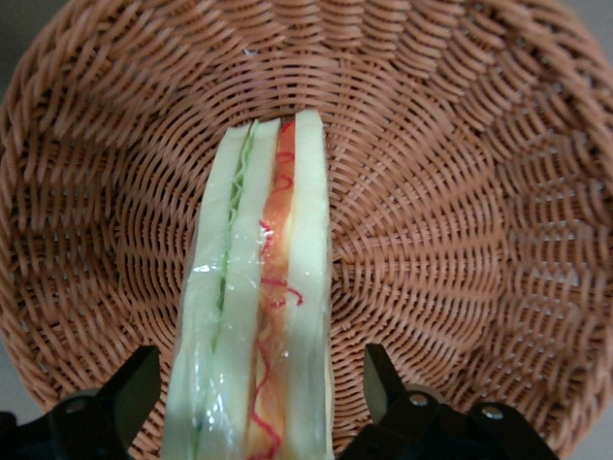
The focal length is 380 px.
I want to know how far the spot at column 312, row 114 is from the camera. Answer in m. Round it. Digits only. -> 0.17
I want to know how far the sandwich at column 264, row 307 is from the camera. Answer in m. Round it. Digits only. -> 0.12
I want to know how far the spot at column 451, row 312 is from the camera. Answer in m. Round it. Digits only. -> 0.20
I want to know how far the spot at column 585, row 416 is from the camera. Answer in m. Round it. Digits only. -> 0.16
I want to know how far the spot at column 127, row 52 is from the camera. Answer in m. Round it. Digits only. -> 0.16
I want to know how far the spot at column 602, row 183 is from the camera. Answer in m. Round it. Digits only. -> 0.15
